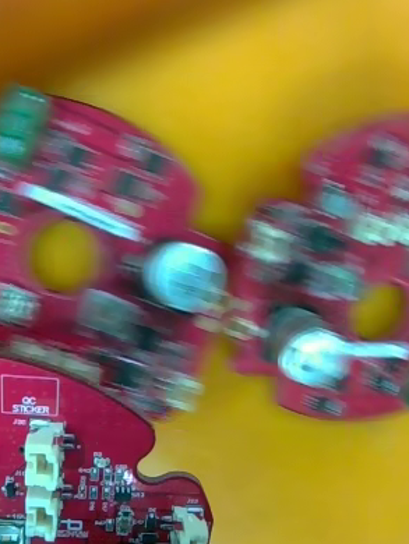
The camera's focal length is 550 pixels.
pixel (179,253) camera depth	13 cm
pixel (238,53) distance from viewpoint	15 cm
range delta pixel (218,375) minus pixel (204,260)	3 cm
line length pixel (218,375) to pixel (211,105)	7 cm
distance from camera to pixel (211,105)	15 cm
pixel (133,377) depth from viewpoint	14 cm
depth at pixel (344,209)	15 cm
